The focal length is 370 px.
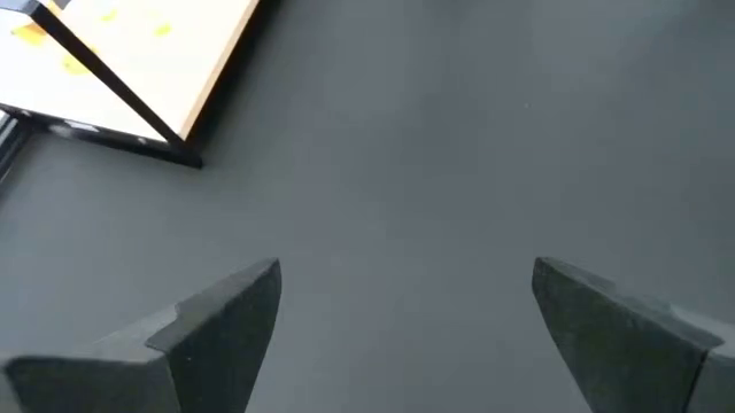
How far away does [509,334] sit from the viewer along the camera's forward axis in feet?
0.940

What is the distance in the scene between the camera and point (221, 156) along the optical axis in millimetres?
363

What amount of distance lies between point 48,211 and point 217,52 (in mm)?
224

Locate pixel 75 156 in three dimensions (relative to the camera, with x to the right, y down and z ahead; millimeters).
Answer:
(-301, -55, 375)

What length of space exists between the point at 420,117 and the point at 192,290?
260 millimetres

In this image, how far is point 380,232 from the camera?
323 mm

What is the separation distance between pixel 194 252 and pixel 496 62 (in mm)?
344

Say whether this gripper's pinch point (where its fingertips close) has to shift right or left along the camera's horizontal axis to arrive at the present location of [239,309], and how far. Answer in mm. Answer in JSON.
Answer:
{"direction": "left", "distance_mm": 38}

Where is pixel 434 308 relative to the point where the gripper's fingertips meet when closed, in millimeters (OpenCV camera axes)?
(41, 59, 188)

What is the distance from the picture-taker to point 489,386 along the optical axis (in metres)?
0.275

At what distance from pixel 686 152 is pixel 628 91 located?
0.247 feet

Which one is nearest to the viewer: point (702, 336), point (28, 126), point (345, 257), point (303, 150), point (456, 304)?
point (702, 336)

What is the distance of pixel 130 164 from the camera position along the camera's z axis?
1.205 feet

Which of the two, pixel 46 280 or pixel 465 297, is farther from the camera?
pixel 46 280

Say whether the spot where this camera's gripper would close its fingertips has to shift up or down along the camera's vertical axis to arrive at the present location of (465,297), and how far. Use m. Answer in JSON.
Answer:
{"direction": "down", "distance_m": 0.051}

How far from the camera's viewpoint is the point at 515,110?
1.165 feet

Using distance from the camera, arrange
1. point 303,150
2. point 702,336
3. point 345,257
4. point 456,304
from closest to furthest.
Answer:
point 702,336
point 456,304
point 345,257
point 303,150

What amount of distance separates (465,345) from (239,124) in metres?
0.294

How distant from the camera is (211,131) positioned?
1.225 feet

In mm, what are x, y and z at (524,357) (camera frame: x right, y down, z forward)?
(116, 112, 280)

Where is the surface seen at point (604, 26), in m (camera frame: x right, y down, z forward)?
(0.242, -0.190, 0.381)

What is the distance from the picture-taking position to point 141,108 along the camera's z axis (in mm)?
274

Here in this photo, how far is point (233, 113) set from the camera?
1.245 ft

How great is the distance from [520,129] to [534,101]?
0.035m

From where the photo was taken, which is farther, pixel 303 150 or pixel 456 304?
pixel 303 150

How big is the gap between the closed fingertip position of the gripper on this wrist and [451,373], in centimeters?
20.6

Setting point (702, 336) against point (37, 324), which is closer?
point (702, 336)
